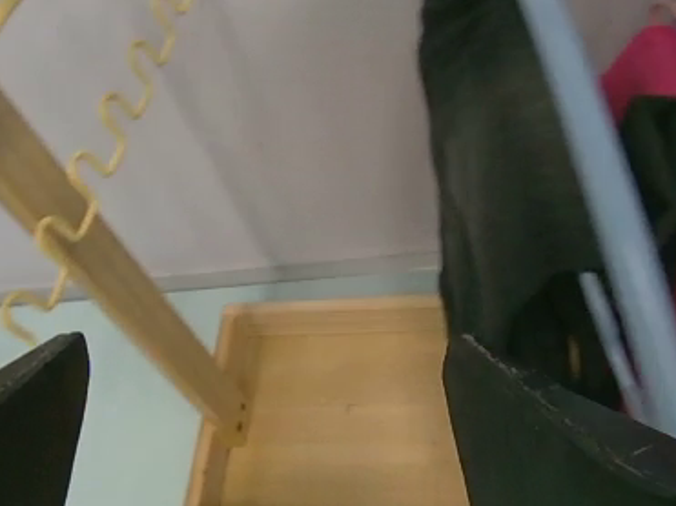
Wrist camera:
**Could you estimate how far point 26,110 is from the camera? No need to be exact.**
~65 cm

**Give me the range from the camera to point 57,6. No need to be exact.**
~55 cm

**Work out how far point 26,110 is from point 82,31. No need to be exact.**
~12 cm

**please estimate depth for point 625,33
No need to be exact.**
~56 cm

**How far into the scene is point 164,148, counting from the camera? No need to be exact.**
~69 cm

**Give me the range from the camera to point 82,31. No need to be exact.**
~57 cm

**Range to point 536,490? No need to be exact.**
~10 cm

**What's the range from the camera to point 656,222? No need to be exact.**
~31 cm

